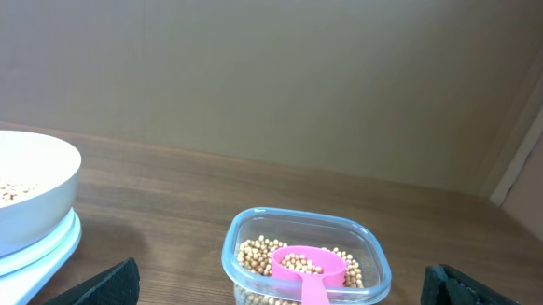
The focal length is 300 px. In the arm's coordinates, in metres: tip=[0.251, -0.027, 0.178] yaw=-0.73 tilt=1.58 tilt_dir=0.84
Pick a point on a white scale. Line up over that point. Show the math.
White scale: pixel (22, 270)
Where the gripper would land: below the image
Gap right in the image ≈ -0.209 m
Gap up in the image ≈ 0.132 m
Image right, in the arm's axes = (cos(yaw), sin(yaw)) = (cos(-0.73), sin(-0.73)) = (0.745, -0.667)
Image up, in the arm's axes = (-sin(yaw), cos(yaw)) = (0.667, 0.745)
Move = gap right · image right + gap up · image up = -0.209 · (0.745, -0.667) + 0.132 · (0.667, 0.745) = (-0.068, 0.238) m
Goal = tip + move = (0.251, -0.027) + (-0.068, 0.238) = (0.183, 0.211) m
Length of the move = √((-0.068)² + 0.238²) = 0.248 m
Lined up to begin with (within 0.02 m)? 0.248 ≥ 0.02, so no
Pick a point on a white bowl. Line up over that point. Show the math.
White bowl: pixel (33, 157)
Where the gripper would land: below the image
Gap right in the image ≈ -0.274 m
Gap up in the image ≈ 0.240 m
Image right, in the arm's axes = (cos(yaw), sin(yaw)) = (cos(-0.73), sin(-0.73)) = (0.745, -0.667)
Image up, in the arm's axes = (-sin(yaw), cos(yaw)) = (0.667, 0.745)
Move = gap right · image right + gap up · image up = -0.274 · (0.745, -0.667) + 0.240 · (0.667, 0.745) = (-0.044, 0.362) m
Goal = tip + move = (0.251, -0.027) + (-0.044, 0.362) = (0.207, 0.335) m
Length of the move = √((-0.044)² + 0.362²) = 0.365 m
Lined up to begin with (within 0.02 m)? 0.365 ≥ 0.02, so no
